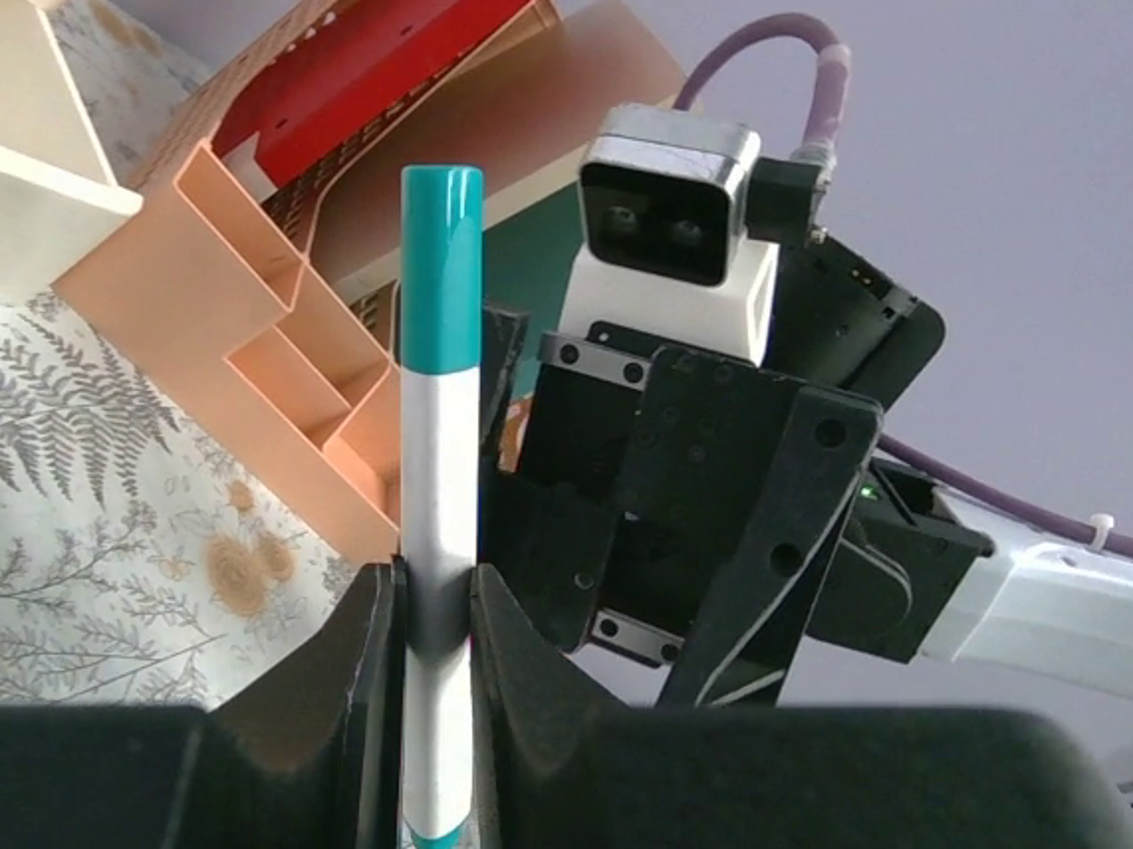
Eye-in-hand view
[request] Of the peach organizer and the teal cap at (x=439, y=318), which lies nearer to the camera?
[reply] teal cap
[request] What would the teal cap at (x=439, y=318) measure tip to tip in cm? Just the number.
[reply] 3.0
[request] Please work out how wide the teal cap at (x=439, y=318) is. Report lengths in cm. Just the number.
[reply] 1.2
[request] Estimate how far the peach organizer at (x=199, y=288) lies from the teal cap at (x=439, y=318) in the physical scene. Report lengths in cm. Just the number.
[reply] 32.9
